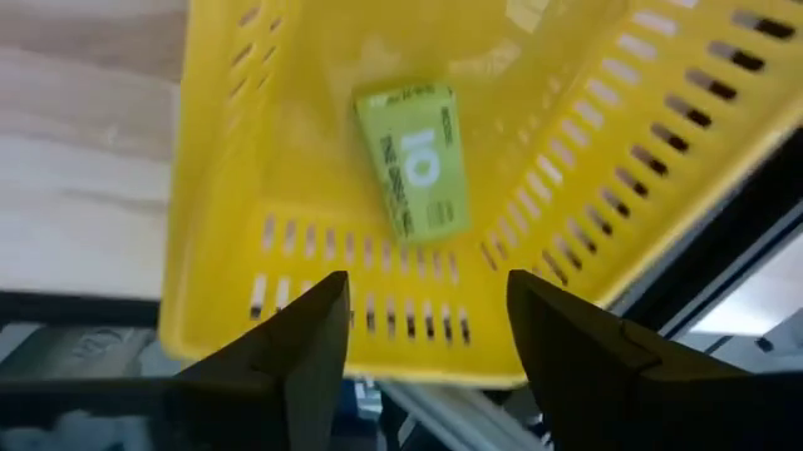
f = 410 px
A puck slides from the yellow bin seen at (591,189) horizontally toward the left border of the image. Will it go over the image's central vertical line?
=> Yes.
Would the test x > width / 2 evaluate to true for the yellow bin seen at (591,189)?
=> Yes.
